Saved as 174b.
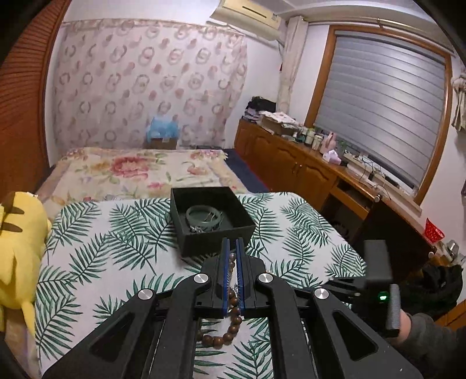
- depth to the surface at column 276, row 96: 2.18 meters
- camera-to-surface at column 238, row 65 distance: 1.77 meters
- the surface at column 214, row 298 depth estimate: 0.07 meters
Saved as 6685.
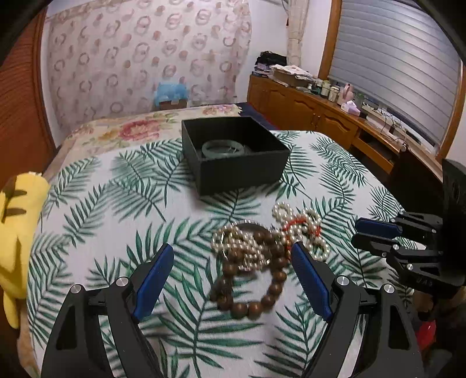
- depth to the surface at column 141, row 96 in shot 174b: 1.53 meters
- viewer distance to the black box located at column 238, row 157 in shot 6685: 0.21 meters
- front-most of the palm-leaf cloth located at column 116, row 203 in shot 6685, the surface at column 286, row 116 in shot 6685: The palm-leaf cloth located at column 116, row 203 in shot 6685
